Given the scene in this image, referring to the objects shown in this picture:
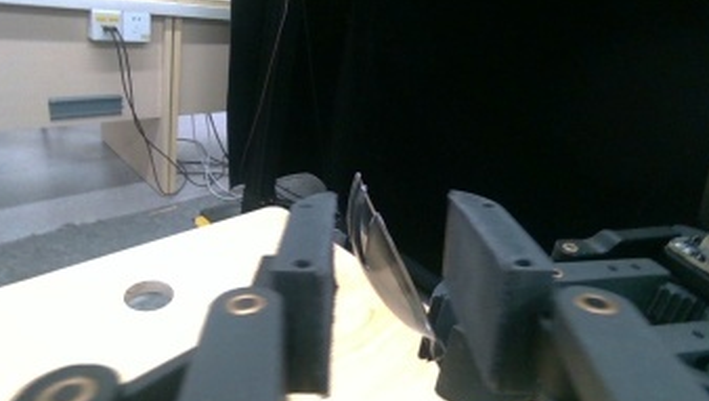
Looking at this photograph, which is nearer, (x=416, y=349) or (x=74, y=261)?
(x=416, y=349)

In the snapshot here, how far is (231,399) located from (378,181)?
1.449 m

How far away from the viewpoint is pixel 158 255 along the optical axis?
1.723 feet

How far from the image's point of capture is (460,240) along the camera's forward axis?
0.107 meters

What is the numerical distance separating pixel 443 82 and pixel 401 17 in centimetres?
23.3

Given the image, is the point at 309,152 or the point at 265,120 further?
the point at 309,152

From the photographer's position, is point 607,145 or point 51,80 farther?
point 51,80

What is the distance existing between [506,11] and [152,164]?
50.15 inches

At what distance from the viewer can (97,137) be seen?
78.76 inches

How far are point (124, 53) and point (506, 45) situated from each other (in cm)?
110.6

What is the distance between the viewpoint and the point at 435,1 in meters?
1.228

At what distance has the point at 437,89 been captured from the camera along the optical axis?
127.9cm

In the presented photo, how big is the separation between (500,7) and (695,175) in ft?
1.863

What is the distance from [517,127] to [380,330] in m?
0.825

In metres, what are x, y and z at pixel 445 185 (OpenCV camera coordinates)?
(0.264, -0.042, 1.329)

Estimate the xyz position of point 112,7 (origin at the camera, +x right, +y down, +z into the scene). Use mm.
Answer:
(-696, -555, 1291)

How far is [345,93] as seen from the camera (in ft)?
4.936

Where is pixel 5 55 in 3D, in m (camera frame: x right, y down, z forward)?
(-0.913, -0.379, 1.165)

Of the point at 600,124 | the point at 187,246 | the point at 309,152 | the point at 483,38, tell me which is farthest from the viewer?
the point at 309,152

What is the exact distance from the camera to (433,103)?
4.261ft

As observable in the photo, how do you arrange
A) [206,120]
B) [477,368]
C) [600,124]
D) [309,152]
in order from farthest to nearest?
[206,120], [309,152], [600,124], [477,368]

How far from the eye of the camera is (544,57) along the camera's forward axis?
107.4cm

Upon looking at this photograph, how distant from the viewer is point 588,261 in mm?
162
